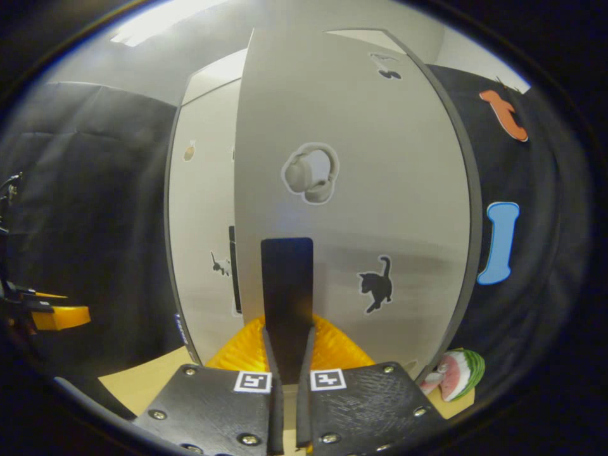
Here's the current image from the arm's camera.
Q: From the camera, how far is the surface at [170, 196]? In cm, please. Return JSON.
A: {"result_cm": 33.9}
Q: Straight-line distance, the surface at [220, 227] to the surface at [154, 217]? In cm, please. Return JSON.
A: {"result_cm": 58.8}
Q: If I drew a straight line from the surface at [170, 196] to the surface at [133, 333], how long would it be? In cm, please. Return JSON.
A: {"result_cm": 66.3}
